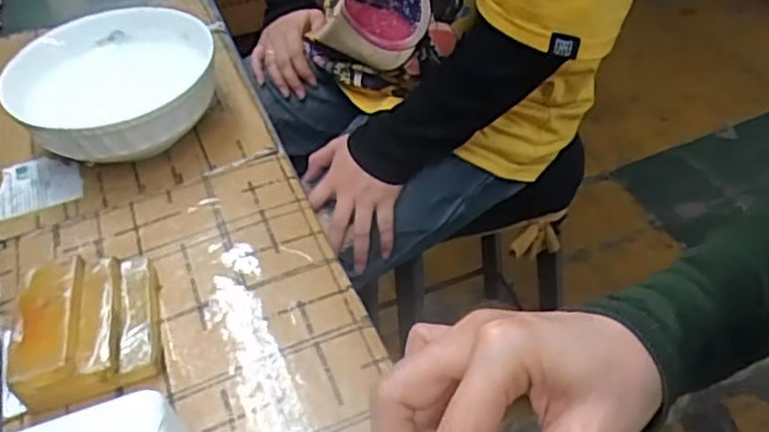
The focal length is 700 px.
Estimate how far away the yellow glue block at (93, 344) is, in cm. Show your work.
Endpoints: (5, 339), (161, 338)
Actual size ≈ 10.5 cm
Size in the image = √((161 - 5)² + (339 - 338)²) = 156 px
Distance = focal length · actual size / size in the image = 700 · 10.5 / 156 = 47.1 cm
